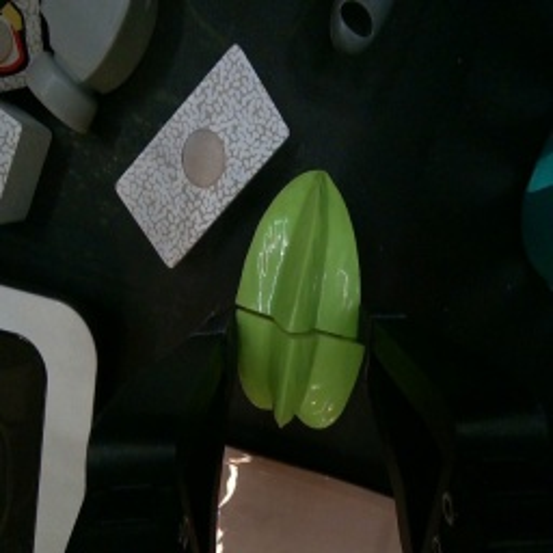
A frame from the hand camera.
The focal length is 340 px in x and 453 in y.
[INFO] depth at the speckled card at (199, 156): 0.150 meters.
